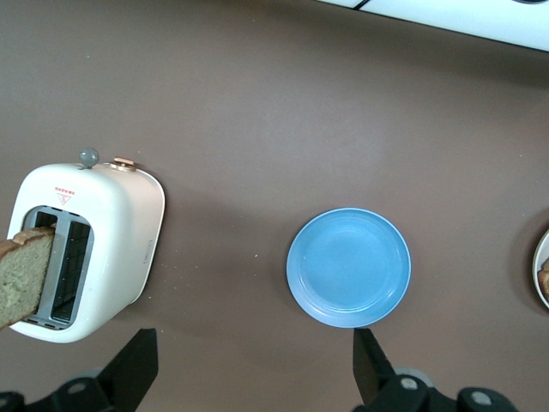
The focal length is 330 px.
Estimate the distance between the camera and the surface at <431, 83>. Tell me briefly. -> About 0.524m from the camera.
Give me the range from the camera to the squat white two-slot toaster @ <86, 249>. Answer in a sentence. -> It's about 0.419m away.
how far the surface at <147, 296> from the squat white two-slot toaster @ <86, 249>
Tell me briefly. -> approx 0.184m
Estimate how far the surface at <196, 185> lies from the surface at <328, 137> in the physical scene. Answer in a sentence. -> My estimate is 0.230m.
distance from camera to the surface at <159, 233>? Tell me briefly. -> Maybe 0.559m.
